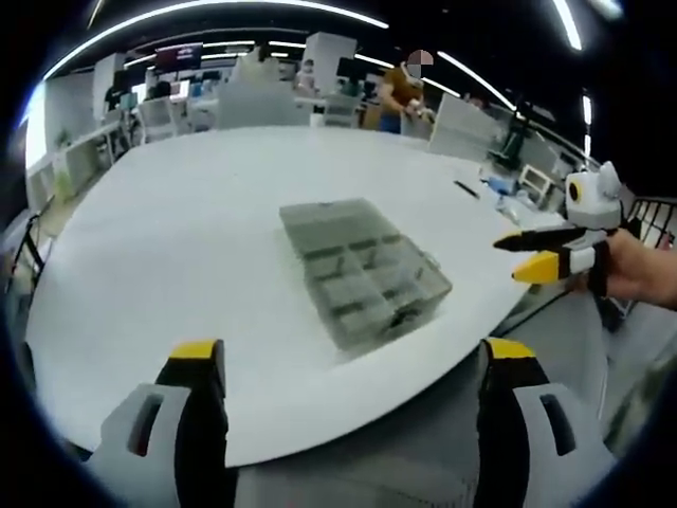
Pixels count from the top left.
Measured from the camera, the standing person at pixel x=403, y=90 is 132.2 cm away.
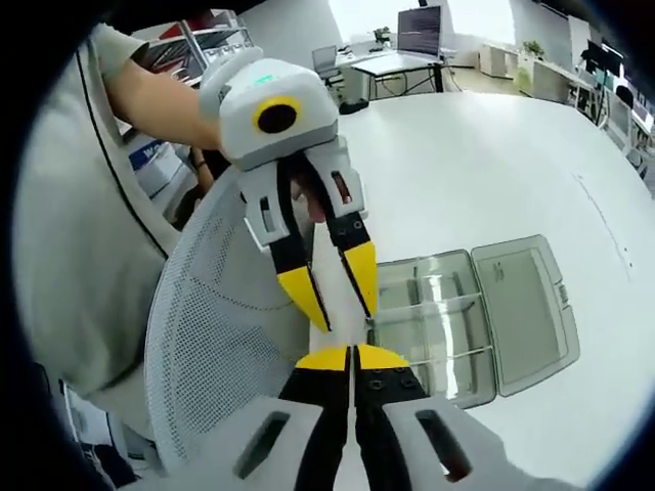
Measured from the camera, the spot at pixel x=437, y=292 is 23.6 cm away.
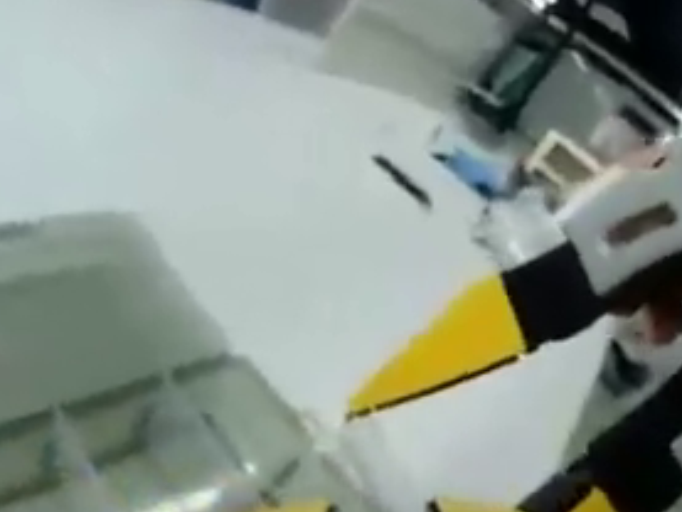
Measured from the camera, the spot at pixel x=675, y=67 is 419.9 cm away.
